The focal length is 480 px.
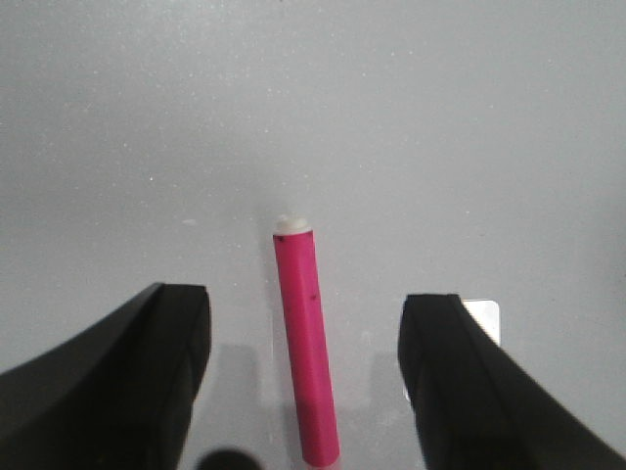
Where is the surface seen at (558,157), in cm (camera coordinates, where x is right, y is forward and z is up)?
(10.6, 21.0, 2.4)

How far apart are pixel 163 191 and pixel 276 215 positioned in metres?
0.045

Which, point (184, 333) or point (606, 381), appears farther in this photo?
point (606, 381)

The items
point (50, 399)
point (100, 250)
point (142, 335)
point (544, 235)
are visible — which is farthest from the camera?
point (544, 235)

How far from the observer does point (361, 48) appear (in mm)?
197

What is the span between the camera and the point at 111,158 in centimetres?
18.8

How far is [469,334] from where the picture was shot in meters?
0.098

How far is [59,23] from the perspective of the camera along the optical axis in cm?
18.3

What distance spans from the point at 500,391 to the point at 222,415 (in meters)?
0.146

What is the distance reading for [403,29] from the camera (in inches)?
7.82

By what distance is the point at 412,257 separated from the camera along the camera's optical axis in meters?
0.204

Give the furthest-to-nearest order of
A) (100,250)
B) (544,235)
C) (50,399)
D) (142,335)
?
1. (544,235)
2. (100,250)
3. (142,335)
4. (50,399)

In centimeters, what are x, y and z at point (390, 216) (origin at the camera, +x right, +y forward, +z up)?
(3.2, 20.2, -0.2)

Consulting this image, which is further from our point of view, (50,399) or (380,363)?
(380,363)

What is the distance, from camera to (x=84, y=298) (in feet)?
0.620

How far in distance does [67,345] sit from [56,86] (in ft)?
0.440

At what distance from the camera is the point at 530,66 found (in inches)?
8.11

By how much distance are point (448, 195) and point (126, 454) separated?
0.166m

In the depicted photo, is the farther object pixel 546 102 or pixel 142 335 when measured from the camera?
pixel 546 102

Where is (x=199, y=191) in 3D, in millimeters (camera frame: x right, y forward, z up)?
(-46, 192, 9)

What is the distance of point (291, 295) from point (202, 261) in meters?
0.039

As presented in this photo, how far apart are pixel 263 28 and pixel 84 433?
0.536ft

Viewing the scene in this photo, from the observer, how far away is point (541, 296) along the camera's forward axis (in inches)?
8.37
